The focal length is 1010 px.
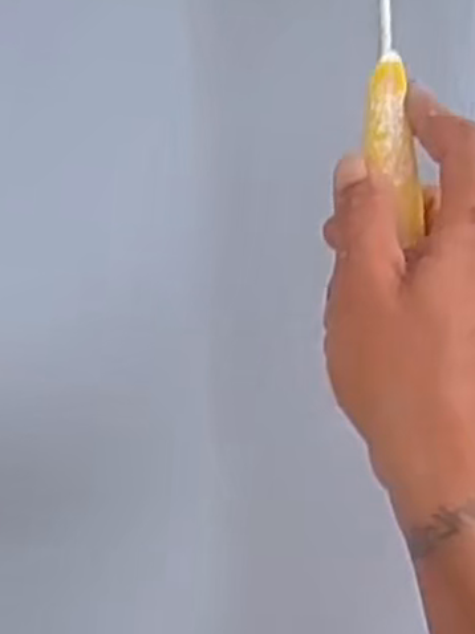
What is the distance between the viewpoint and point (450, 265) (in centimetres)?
33.8

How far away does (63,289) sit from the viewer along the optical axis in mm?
745

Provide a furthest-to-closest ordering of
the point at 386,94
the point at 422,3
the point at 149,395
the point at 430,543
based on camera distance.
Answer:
the point at 149,395 > the point at 422,3 > the point at 386,94 > the point at 430,543

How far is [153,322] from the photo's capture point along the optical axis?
29.81 inches

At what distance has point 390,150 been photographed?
382 mm

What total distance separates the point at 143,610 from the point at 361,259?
59.5 centimetres

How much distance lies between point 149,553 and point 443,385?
566 millimetres

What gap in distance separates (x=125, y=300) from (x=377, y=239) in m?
0.43

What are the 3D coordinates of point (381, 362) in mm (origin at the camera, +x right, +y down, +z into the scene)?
(47, 15, 328)

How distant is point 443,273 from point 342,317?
0.04 metres

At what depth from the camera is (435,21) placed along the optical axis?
477mm

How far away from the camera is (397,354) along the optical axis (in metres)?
0.33

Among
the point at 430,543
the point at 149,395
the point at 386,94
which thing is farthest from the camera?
the point at 149,395

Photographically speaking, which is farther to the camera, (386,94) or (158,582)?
(158,582)

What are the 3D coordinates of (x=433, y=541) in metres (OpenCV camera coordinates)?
(0.062, 0.070, 0.320)

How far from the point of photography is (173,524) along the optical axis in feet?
2.73

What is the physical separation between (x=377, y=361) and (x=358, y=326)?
0.01m

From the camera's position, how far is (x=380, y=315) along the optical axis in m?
0.33

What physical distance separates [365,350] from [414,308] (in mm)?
21

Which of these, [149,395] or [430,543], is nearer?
[430,543]

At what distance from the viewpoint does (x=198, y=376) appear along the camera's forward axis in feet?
2.56

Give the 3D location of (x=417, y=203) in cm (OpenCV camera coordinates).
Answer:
(6.9, -4.3, 37.9)

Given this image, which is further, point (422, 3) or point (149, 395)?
point (149, 395)
